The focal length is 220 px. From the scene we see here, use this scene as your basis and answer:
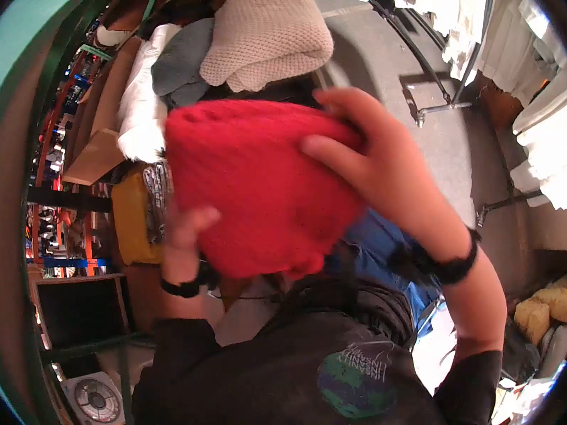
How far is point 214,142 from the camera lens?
0.152 metres

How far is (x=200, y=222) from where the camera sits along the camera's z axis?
22.6 centimetres

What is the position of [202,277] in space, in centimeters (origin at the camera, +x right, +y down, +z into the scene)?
(-13.1, 10.7, 32.8)

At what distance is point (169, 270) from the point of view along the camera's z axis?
0.292 metres

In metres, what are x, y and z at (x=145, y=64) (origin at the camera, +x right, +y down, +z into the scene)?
(-0.471, -0.511, 0.503)

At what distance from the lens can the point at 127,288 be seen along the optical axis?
3.589 feet

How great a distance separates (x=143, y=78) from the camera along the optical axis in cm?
49.4

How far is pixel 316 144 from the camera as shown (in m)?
0.161

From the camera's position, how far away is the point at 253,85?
447 mm

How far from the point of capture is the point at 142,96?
50.5cm

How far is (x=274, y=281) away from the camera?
691 millimetres
